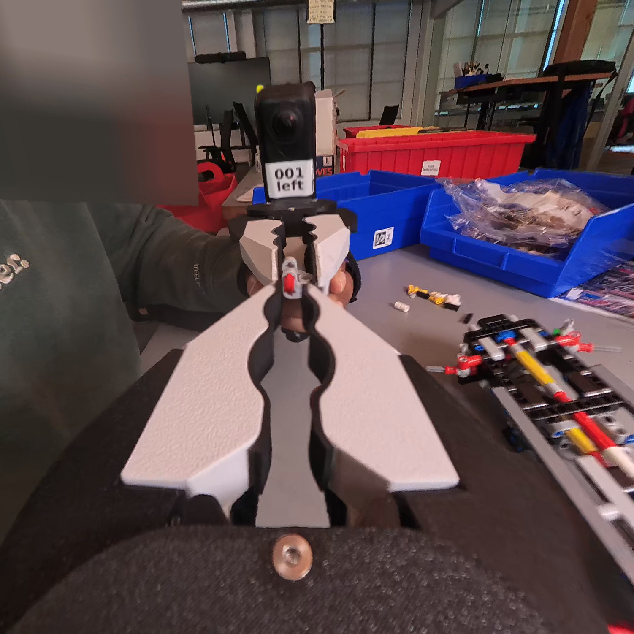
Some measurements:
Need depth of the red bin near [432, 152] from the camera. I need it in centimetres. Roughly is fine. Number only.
80
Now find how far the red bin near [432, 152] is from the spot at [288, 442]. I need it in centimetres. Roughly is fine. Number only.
77
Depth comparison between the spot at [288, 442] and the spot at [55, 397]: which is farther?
spot at [288, 442]
